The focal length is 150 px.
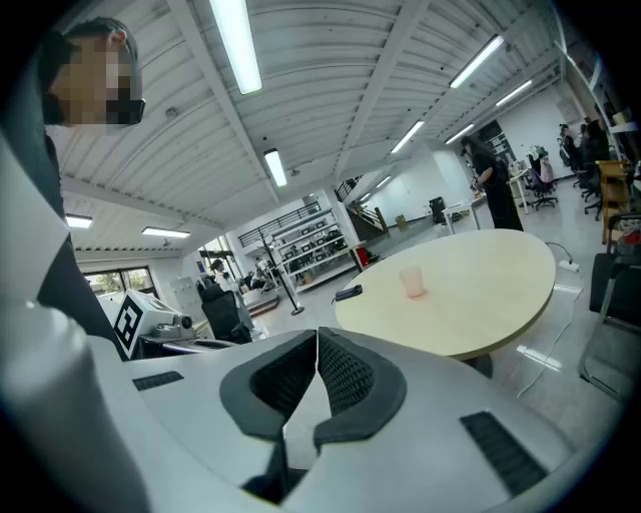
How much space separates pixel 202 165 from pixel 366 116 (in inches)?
121.45

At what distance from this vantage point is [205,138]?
1.547 m

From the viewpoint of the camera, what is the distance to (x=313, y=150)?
2.920 meters

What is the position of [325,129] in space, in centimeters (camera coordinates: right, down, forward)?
(15.1, -238.7, 241.6)

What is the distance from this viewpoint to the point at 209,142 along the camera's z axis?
1.648 meters

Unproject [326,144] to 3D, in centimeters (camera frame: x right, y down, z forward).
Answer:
(19.3, -237.8, 286.5)

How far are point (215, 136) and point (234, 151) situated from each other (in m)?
0.455

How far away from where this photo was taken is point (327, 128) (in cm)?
241.3

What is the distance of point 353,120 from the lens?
7.776 feet

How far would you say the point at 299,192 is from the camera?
4177mm

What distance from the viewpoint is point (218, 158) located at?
202.3 cm

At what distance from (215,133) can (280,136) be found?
109.8 cm

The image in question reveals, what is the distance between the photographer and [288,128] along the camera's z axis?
6.932 feet

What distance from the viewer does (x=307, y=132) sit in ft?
7.749

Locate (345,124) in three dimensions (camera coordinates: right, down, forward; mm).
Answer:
(552, -2561, 2425)
